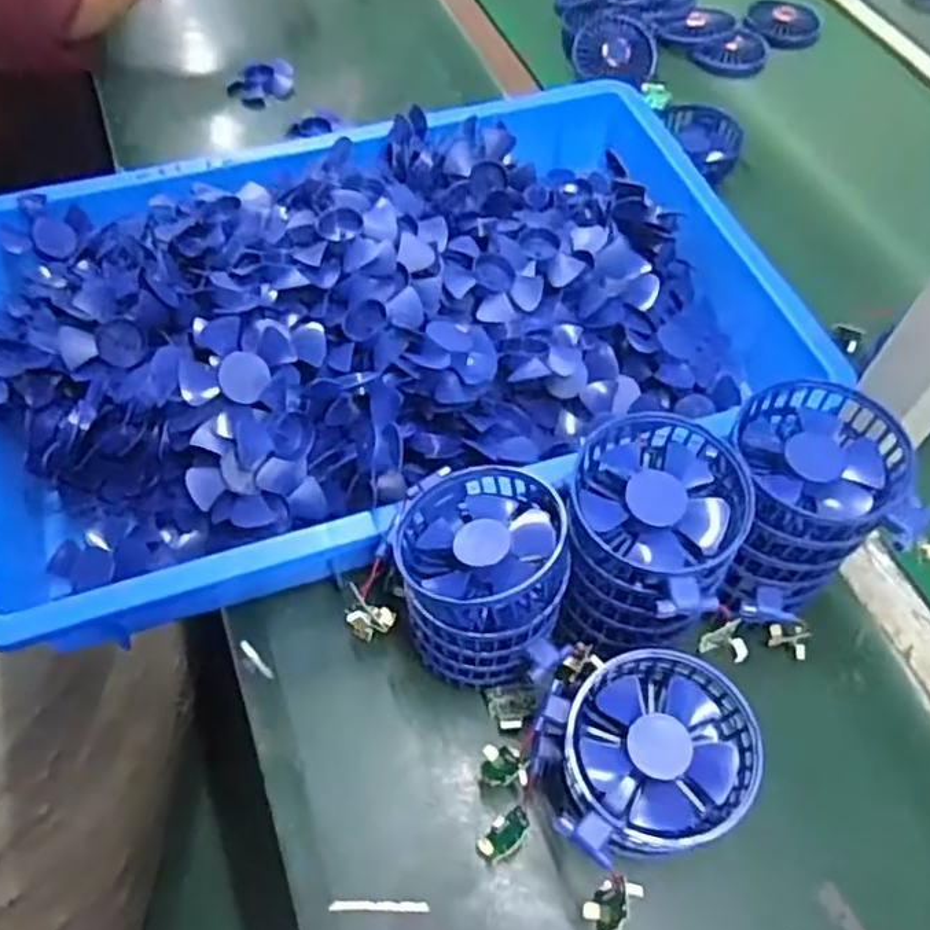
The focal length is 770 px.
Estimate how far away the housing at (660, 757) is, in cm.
38.8
